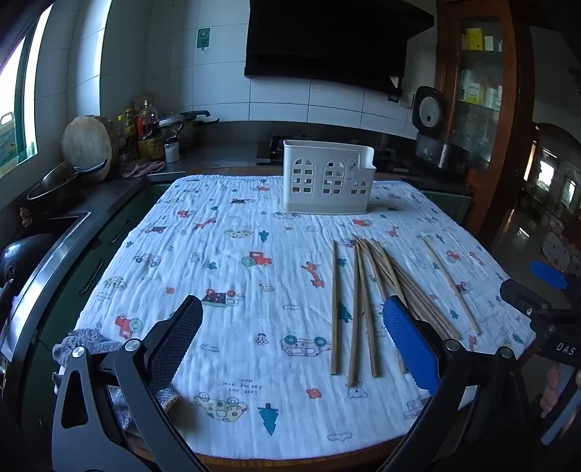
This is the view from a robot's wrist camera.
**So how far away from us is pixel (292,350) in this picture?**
It's roughly 0.216 m from the lens.

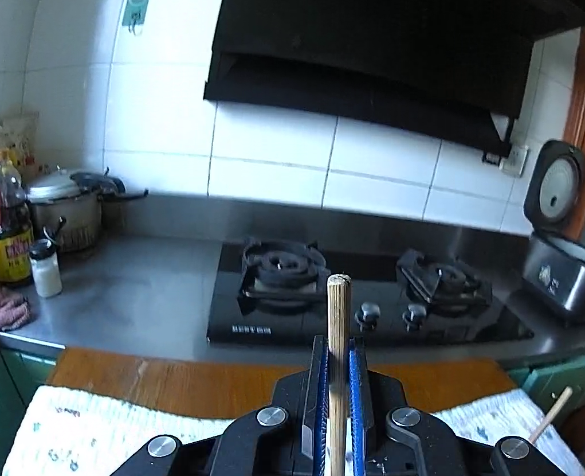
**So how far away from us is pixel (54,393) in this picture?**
It's roughly 0.382 m from the lens.

